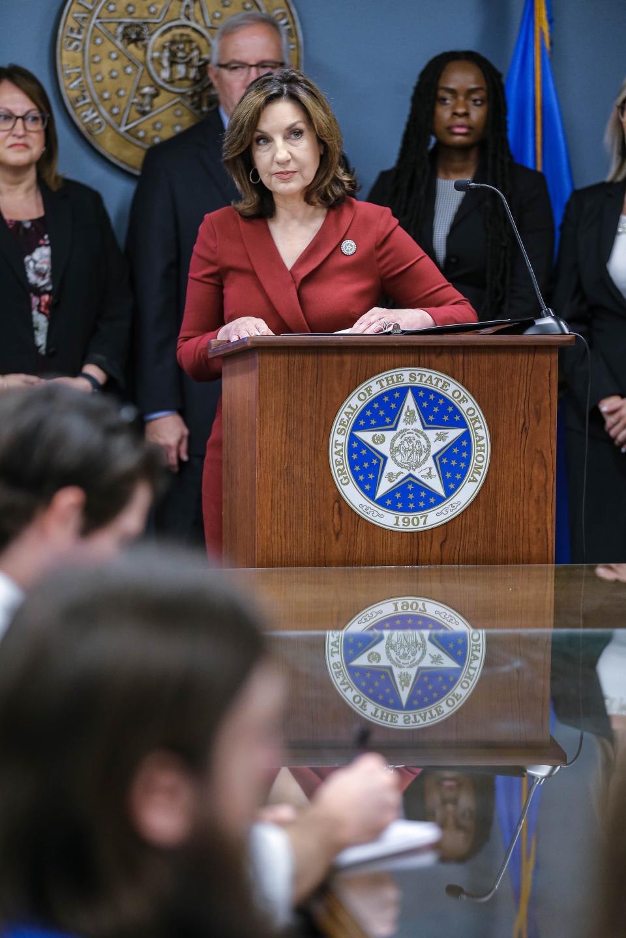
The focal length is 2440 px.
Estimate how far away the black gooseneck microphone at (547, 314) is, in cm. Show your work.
Edge pixels: (468, 179), (545, 335)
True size parallel to the image plane ≈ 34.8 cm
Apparent size = √((545 − 468)² + (335 − 179)²) = 174 px
Distance from the camera = focal length × true size ÷ apparent size = 2440 × 34.8 ÷ 174 = 488.0 cm
